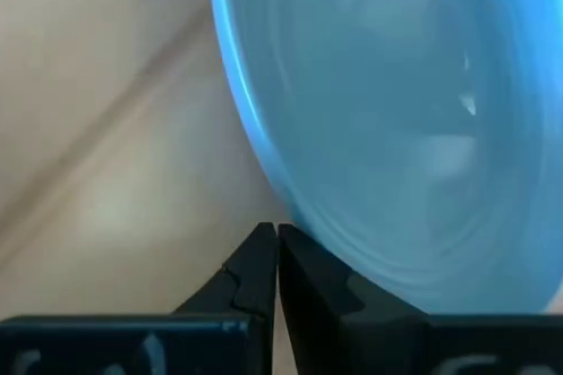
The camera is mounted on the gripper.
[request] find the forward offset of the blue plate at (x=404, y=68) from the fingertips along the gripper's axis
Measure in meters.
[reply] around 0.093 m
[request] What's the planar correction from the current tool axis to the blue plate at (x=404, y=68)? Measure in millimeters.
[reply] right 70 mm, up 43 mm
